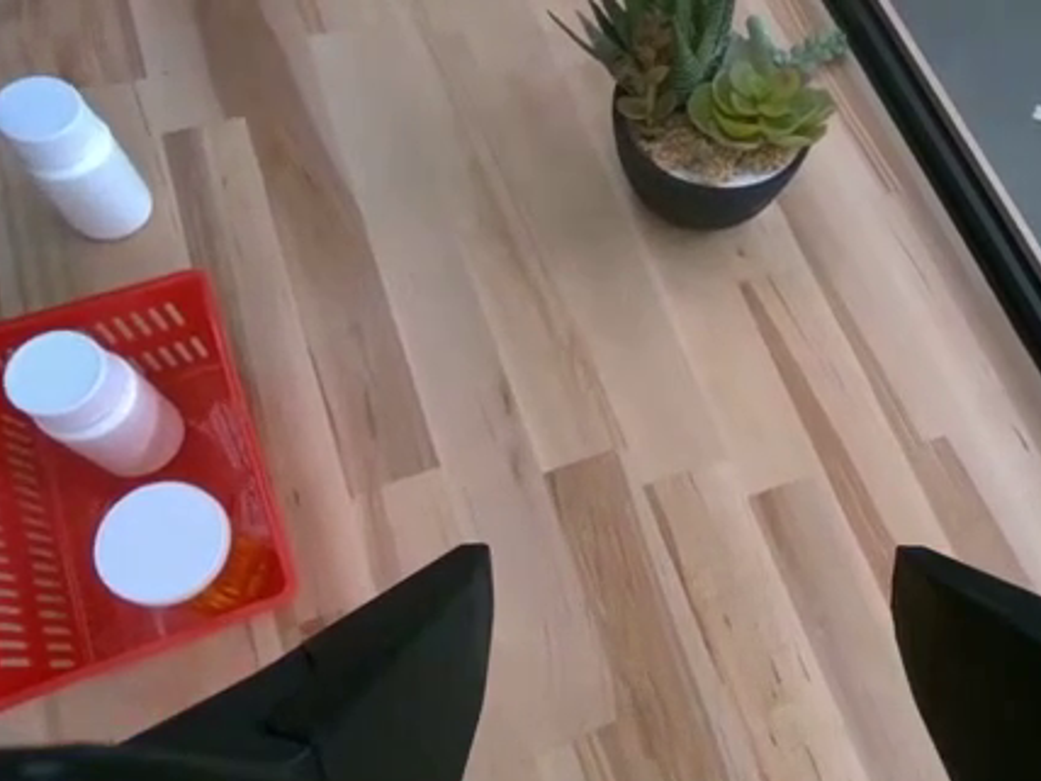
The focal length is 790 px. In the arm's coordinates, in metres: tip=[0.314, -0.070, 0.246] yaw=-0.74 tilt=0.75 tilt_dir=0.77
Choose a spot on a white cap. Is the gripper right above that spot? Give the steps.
White cap: at (164, 534)
Spot straight below the gripper: (614, 705)
Offset right in the picture ≈ -0.169 m
Offset up in the picture ≈ 0.052 m
Picture right, in the arm's axes = (cos(yaw), sin(yaw)) = (cos(-0.74), sin(-0.74)) = (0.738, -0.674)
Picture up, in the arm's axes = (-sin(yaw), cos(yaw)) = (0.674, 0.738)
Move = offset right × picture right + offset up × picture up = -0.169 × (0.738, -0.674) + 0.052 × (0.674, 0.738) = (-0.090, 0.152) m
Goal = tip + move = (0.314, -0.070) + (-0.090, 0.152) = (0.224, 0.082) m
Length of the move = √((-0.090)² + 0.152²) = 0.177 m
Lined up (within 0.02 m)? 0.177 ≥ 0.02, so no
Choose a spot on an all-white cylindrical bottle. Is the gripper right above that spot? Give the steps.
All-white cylindrical bottle: at (83, 171)
Spot straight below the gripper: (614, 705)
Offset right in the picture ≈ -0.251 m
Offset up in the picture ≈ 0.226 m
Picture right, in the arm's axes = (cos(yaw), sin(yaw)) = (cos(-0.74), sin(-0.74)) = (0.738, -0.674)
Picture up, in the arm's axes = (-sin(yaw), cos(yaw)) = (0.674, 0.738)
Move = offset right × picture right + offset up × picture up = -0.251 × (0.738, -0.674) + 0.226 × (0.674, 0.738) = (-0.033, 0.336) m
Goal = tip + move = (0.314, -0.070) + (-0.033, 0.336) = (0.281, 0.266) m
Length of the move = √((-0.033)² + 0.336²) = 0.338 m
Lined up (within 0.02 m)? 0.338 ≥ 0.02, so no
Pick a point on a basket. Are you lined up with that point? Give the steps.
Basket: at (49, 631)
Spot straight below the gripper: (614, 705)
Offset right in the picture ≈ -0.229 m
Offset up in the picture ≈ 0.022 m
Picture right, in the arm's axes = (cos(yaw), sin(yaw)) = (cos(-0.74), sin(-0.74)) = (0.738, -0.674)
Picture up, in the arm's axes = (-sin(yaw), cos(yaw)) = (0.674, 0.738)
Move = offset right × picture right + offset up × picture up = -0.229 × (0.738, -0.674) + 0.022 × (0.674, 0.738) = (-0.154, 0.171) m
Goal = tip + move = (0.314, -0.070) + (-0.154, 0.171) = (0.160, 0.101) m
Length of the move = √((-0.154)² + 0.171²) = 0.230 m
Lined up (within 0.02 m)? 0.230 ≥ 0.02, so no
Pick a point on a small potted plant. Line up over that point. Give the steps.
Small potted plant: at (721, 110)
Spot straight below the gripper: (614, 705)
Offset right in the picture ≈ 0.043 m
Offset up in the picture ≈ 0.261 m
Picture right, in the arm's axes = (cos(yaw), sin(yaw)) = (cos(-0.74), sin(-0.74)) = (0.738, -0.674)
Picture up, in the arm's axes = (-sin(yaw), cos(yaw)) = (0.674, 0.738)
Move = offset right × picture right + offset up × picture up = 0.043 × (0.738, -0.674) + 0.261 × (0.674, 0.738) = (0.208, 0.164) m
Goal = tip + move = (0.314, -0.070) + (0.208, 0.164) = (0.522, 0.094) m
Length of the move = √(0.208² + 0.164²) = 0.265 m
Already lined up (within 0.02 m)? 0.265 ≥ 0.02, so no
